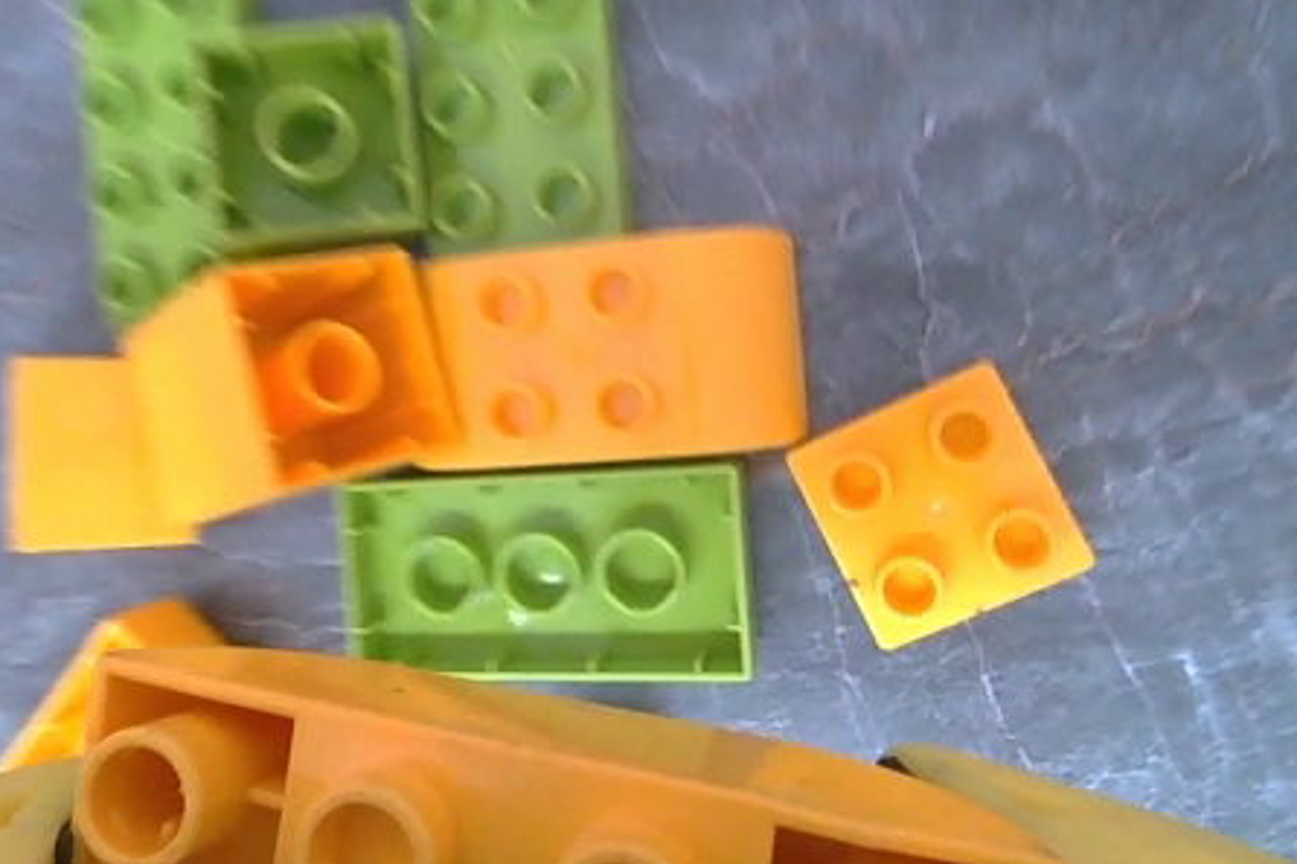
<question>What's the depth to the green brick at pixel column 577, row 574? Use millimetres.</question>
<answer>About 173 mm</answer>
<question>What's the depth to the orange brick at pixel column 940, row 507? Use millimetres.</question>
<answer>About 160 mm</answer>
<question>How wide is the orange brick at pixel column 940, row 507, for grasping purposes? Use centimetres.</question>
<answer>About 3.1 cm</answer>
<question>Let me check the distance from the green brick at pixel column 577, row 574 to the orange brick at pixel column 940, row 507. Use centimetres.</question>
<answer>About 5.4 cm</answer>
